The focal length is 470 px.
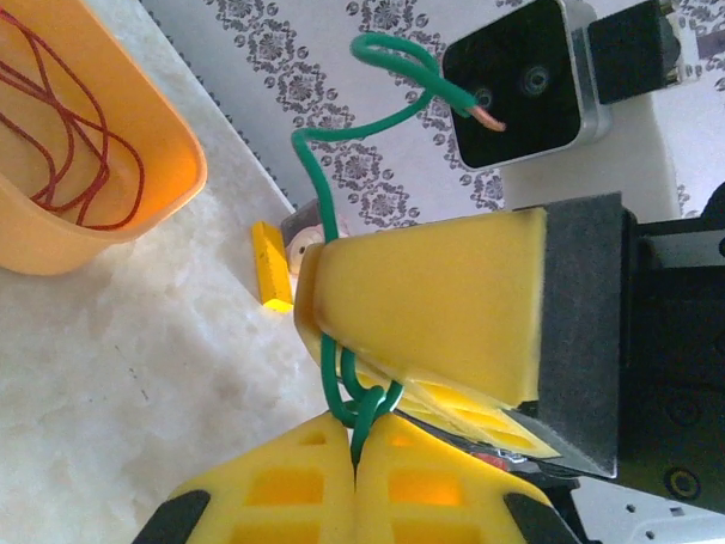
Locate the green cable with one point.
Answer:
(360, 398)

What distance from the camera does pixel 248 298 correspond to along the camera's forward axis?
0.410 meters

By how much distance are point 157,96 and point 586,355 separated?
34.1cm

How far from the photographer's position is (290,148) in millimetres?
612

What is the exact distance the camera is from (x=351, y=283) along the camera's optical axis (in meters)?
0.078

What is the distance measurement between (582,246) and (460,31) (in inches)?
20.05

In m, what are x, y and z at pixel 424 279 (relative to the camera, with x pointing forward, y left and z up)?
(0.077, -0.010, -0.001)

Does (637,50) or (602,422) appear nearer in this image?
(602,422)

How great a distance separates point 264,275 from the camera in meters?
0.432

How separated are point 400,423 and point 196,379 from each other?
0.875 feet

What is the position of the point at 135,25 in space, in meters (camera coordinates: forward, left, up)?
(0.475, 0.234, 0.255)

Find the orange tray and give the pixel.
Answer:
(48,249)

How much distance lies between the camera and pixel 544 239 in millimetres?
78

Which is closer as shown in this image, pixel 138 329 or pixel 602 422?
pixel 602 422

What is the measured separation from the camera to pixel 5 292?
244 mm

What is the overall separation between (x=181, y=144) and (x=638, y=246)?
0.312 m

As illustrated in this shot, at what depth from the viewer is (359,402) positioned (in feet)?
0.291

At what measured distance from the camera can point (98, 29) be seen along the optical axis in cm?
31.4

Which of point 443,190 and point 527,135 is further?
point 443,190
